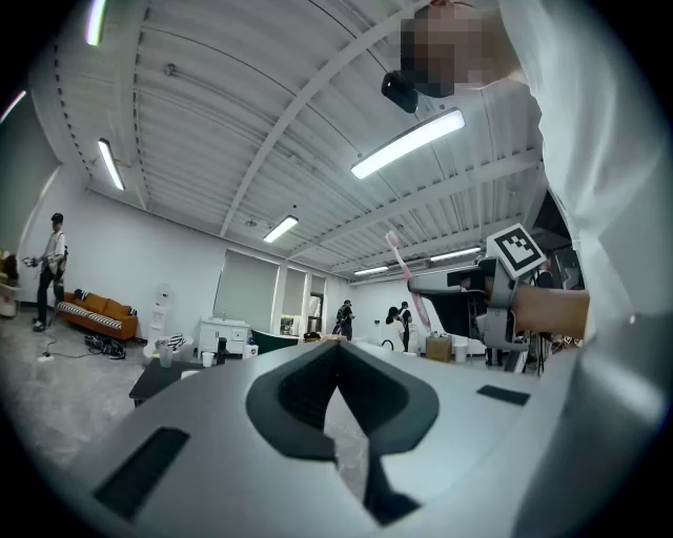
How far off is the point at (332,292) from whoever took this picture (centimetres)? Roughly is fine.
The point at (332,292) sits about 562 cm away.
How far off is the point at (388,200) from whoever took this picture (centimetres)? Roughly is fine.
The point at (388,200) sits about 235 cm away.
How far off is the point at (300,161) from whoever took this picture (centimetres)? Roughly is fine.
The point at (300,161) sits about 175 cm away.
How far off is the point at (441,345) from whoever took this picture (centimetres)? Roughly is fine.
The point at (441,345) sits about 328 cm away.
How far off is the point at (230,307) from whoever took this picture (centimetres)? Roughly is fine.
The point at (230,307) sits about 343 cm away.
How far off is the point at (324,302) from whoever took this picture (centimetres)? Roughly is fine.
The point at (324,302) sits about 535 cm away.
